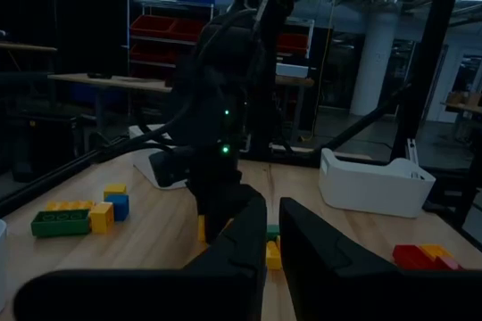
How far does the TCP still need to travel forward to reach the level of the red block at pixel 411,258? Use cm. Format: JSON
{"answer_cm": 22.0}

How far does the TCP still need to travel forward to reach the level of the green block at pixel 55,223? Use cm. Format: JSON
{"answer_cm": 22.5}

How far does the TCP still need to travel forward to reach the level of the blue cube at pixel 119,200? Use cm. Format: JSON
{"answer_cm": 28.9}

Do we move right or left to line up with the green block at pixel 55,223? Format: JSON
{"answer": "left"}

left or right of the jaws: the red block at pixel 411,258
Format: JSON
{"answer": "right"}

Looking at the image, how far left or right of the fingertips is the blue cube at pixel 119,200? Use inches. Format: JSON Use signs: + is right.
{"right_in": -8.1}

